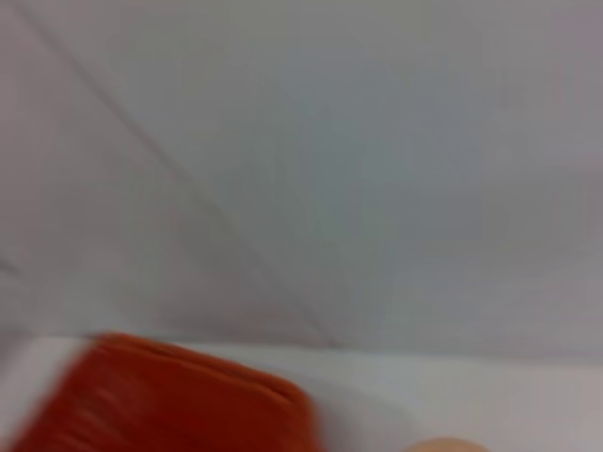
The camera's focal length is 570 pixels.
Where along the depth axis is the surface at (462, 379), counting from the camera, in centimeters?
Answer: 43.7 cm
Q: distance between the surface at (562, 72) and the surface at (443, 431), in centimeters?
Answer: 29.7 cm
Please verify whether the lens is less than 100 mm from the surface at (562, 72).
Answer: no
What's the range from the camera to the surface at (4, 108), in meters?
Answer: 0.335 m
